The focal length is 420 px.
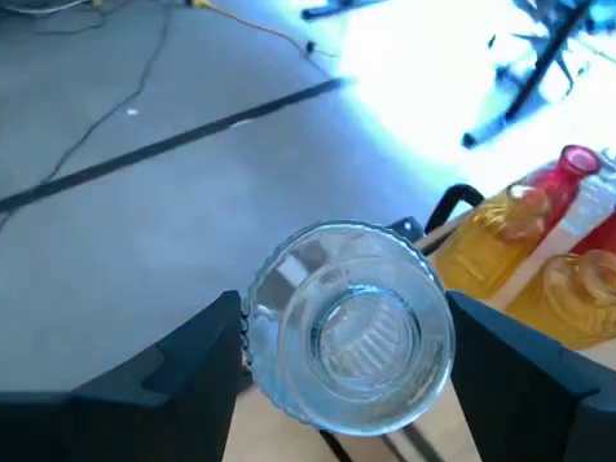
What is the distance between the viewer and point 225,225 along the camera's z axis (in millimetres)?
1581

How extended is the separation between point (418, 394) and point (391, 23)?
3.004m

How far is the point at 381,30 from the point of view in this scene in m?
2.651

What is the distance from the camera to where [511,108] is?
2236 mm

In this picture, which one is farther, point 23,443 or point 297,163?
point 297,163

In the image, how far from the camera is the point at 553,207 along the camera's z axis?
14.30 inches

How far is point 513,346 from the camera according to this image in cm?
7.5

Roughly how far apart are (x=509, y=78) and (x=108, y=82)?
2184mm

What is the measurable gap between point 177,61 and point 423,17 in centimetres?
169.1

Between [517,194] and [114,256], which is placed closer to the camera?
[517,194]

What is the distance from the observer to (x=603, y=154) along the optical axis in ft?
1.442

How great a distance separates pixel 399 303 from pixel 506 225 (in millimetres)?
290

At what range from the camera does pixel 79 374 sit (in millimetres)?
1181

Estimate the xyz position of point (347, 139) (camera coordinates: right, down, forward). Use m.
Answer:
(0.185, -0.434, 1.991)

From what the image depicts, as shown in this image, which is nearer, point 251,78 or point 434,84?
point 251,78

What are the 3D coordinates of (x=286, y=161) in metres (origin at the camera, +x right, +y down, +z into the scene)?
(-0.095, -0.306, 1.844)

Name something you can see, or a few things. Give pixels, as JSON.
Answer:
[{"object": "clear vase", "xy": [351, 342]}]

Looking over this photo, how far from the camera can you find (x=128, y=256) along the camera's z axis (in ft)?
4.736
